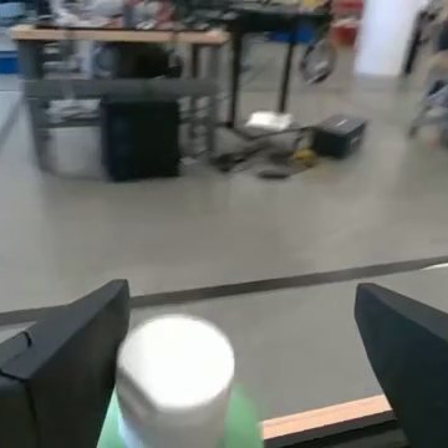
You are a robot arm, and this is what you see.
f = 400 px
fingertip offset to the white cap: Left 17 millimetres, down 5 millimetres, back 22 millimetres.
